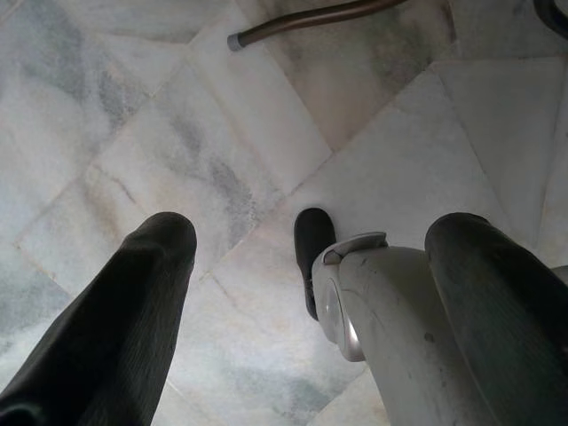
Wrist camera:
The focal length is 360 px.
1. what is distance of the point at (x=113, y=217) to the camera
61.4 centimetres
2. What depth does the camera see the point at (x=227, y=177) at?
61.3 centimetres
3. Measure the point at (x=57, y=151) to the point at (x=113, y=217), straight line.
14.8 centimetres
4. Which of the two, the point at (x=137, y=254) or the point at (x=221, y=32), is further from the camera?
The point at (x=221, y=32)
